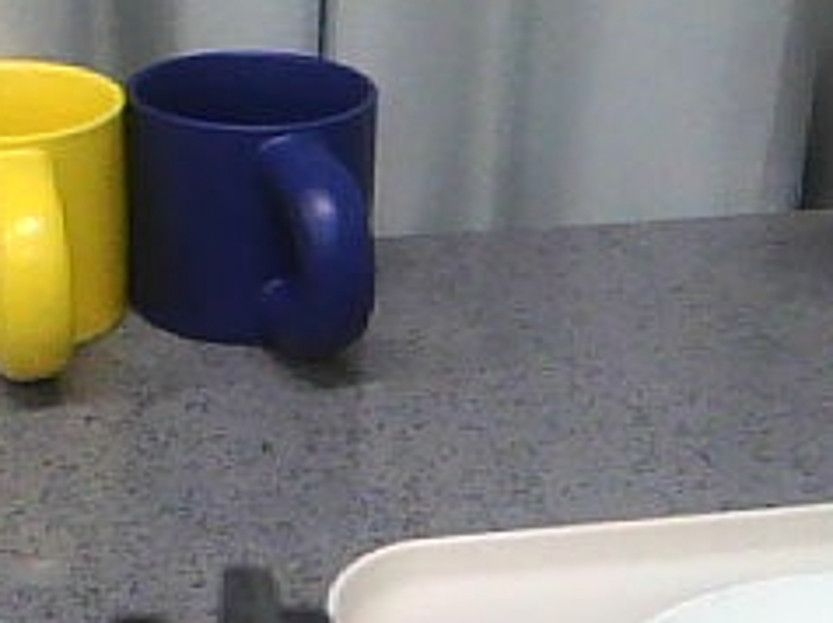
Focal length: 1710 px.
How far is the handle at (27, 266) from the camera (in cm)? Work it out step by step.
True size ≈ 7.3 cm
Endpoints: (23, 151), (32, 378)
Size in the image = √((32 − 23)² + (378 − 151)²) = 227 px
Distance = focal length × true size ÷ size in the image = 1710 × 7.3 ÷ 227 = 55.0 cm
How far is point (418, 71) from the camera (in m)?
0.662
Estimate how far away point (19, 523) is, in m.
0.494
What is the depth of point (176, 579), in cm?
46.8
